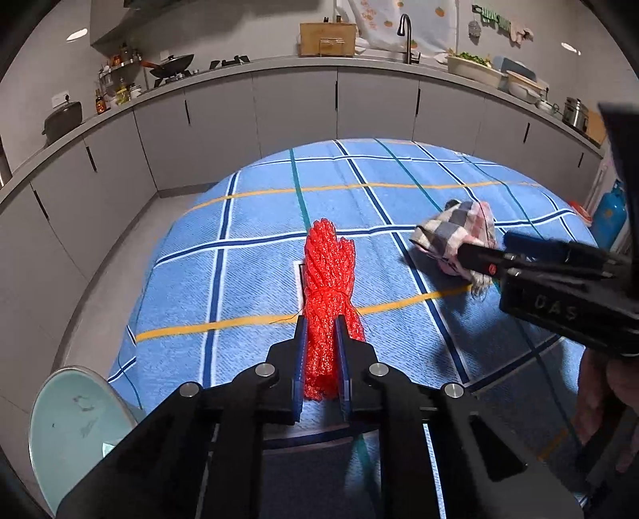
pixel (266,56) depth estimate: 123.7 cm.
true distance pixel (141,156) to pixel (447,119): 188.4 cm.
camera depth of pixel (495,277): 11.4 cm.
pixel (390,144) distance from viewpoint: 38.9 cm.
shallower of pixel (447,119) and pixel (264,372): Pixel (264,372).
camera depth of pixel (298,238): 21.2 cm.
